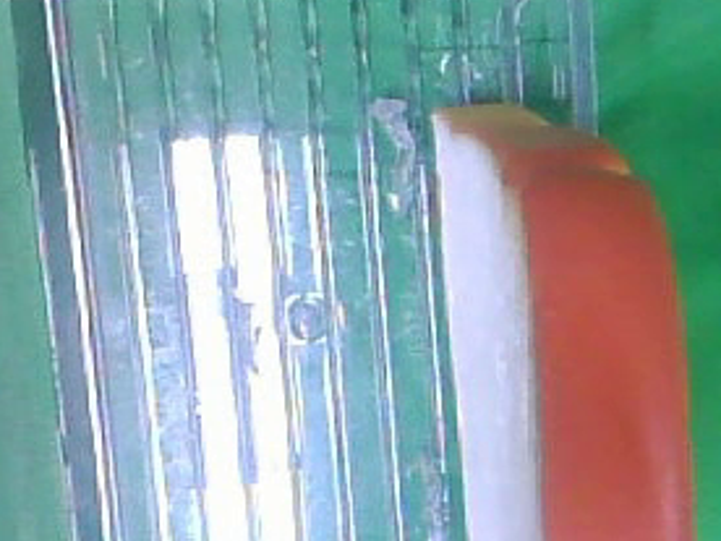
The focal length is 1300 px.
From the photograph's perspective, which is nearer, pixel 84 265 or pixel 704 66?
pixel 704 66

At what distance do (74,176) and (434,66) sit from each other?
84 millimetres

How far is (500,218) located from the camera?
183 mm

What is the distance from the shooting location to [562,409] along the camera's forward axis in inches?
6.43

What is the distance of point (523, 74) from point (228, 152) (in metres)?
0.068

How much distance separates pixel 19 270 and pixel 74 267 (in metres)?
0.012

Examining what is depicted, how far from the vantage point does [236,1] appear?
0.295 meters

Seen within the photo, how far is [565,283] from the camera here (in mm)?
164

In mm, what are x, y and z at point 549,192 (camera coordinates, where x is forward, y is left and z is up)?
(171, -25, 10)

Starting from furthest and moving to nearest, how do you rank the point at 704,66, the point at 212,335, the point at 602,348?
the point at 212,335
the point at 704,66
the point at 602,348

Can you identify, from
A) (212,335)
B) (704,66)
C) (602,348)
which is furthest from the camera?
(212,335)

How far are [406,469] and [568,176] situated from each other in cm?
14.0

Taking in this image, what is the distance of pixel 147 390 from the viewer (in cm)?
30.7

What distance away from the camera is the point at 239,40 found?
0.295 metres

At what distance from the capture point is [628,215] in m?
0.168

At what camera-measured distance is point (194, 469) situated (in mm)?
307

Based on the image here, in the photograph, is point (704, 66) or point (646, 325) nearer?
point (646, 325)

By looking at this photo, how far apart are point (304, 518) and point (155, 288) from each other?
2.46 inches

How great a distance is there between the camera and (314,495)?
30.3cm

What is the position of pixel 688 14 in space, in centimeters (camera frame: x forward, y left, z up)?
(27.8, -7.1, 5.6)

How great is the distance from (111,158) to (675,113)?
12.6cm

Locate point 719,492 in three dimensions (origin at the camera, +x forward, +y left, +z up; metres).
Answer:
(0.289, -0.081, -0.051)

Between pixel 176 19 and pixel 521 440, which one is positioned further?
pixel 176 19
